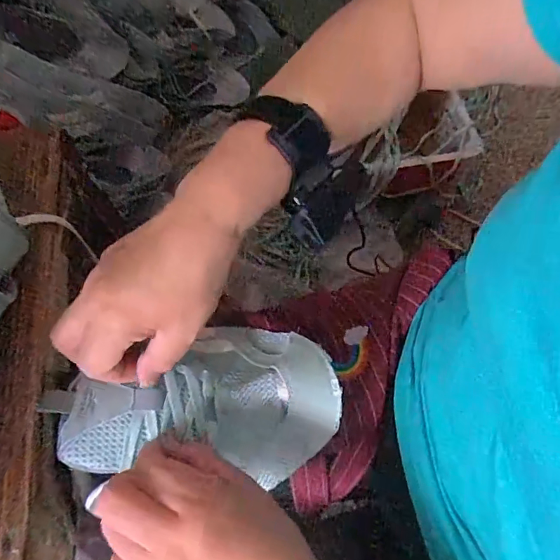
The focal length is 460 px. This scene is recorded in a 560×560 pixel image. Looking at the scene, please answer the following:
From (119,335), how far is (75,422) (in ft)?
0.290

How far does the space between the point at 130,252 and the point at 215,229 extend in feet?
0.178

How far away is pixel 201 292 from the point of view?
27.8 centimetres

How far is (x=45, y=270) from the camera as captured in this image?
0.383m

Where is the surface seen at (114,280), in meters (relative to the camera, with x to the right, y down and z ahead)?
(-0.097, 0.000, 0.270)

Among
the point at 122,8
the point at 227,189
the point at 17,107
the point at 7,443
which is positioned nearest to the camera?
the point at 227,189

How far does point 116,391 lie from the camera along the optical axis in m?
0.321

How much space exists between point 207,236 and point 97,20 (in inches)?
21.66

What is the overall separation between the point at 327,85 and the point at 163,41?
52.0 centimetres

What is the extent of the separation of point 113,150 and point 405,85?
48.8cm

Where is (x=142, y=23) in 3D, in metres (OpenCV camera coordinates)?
(-0.202, -0.377, 0.681)

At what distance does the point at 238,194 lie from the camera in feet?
0.920

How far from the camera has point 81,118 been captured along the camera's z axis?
0.621 metres

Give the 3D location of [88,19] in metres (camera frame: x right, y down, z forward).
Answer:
(-0.267, -0.363, 0.646)

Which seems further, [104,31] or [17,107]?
[104,31]

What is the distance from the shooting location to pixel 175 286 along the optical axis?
0.889ft

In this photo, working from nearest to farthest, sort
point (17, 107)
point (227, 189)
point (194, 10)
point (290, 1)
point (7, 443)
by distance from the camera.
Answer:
point (227, 189), point (7, 443), point (17, 107), point (194, 10), point (290, 1)

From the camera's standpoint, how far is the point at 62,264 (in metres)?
0.395

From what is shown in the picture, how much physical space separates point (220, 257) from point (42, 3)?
55.9cm

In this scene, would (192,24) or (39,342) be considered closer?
(39,342)

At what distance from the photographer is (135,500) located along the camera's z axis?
0.807 feet

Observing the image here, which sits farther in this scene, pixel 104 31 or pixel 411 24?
pixel 104 31

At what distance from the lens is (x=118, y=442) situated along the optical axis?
12.27 inches
